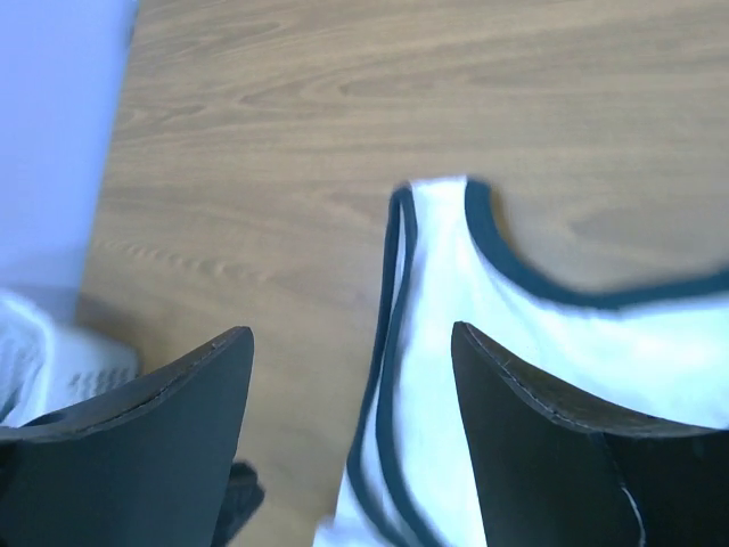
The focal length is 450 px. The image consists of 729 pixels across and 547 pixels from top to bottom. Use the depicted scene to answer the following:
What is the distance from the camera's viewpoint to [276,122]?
39.3cm

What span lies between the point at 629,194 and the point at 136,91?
1.716ft

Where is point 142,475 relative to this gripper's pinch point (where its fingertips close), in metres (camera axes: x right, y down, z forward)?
(-0.034, 0.015, -0.072)

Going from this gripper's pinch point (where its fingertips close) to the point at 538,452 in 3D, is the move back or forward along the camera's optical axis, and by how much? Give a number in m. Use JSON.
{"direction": "back", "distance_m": 0.074}

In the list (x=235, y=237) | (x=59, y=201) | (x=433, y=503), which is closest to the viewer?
(x=433, y=503)

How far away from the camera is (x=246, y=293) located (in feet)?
1.280

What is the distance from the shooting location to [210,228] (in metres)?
0.424

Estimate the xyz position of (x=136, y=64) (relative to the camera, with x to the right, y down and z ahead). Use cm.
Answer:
(-27.2, -25.1, 52.6)

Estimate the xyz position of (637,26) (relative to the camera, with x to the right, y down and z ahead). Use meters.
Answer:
(0.153, -0.141, 0.252)

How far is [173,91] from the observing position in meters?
0.480

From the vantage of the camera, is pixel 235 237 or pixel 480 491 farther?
pixel 235 237

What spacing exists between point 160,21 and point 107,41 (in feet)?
0.402

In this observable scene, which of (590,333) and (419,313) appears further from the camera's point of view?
(419,313)

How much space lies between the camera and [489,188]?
0.941ft

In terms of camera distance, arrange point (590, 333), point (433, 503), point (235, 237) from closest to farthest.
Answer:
point (590, 333), point (433, 503), point (235, 237)

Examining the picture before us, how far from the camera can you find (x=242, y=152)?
0.412 meters

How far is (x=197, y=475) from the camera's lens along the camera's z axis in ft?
0.333

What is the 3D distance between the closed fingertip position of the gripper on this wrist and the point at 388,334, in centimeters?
15.9

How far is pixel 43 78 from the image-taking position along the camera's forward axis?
1.739 ft

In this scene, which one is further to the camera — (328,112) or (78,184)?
(78,184)

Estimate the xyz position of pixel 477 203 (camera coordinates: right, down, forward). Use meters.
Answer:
(0.070, -0.046, 0.284)

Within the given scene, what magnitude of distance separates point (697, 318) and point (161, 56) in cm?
55.2

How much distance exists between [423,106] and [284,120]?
0.132m

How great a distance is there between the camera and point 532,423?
0.078 m

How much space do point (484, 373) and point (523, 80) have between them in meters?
0.238

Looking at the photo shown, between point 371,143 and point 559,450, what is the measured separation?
30.0cm

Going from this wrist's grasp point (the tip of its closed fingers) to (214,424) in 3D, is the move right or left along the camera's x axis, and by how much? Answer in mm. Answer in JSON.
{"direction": "left", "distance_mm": 33}
